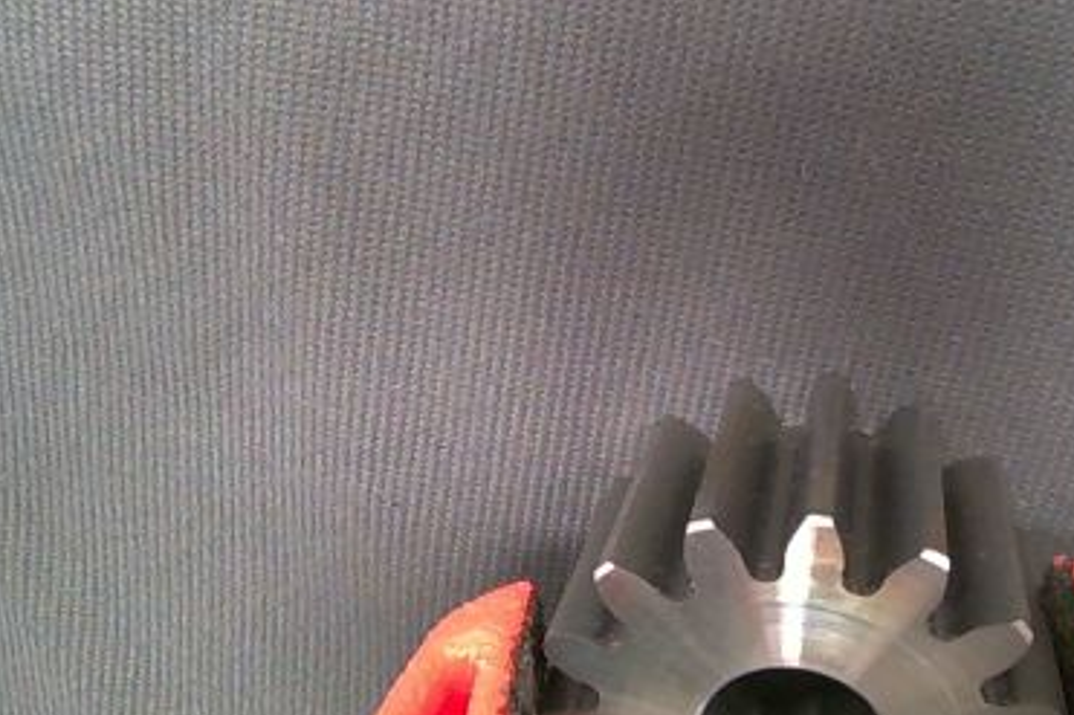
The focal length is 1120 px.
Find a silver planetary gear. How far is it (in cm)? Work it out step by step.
Pixel: (803, 661)
Edges: (548, 655), (1049, 655)
Apparent span = 1049 - 548 = 501 px
Physical span: about 3.9 cm
Depth = focal length * physical span / apparent span = 1120 * 3.9 / 501 = 8.7 cm
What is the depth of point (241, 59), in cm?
9.8
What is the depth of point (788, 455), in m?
0.094
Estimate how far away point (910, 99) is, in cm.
9.0
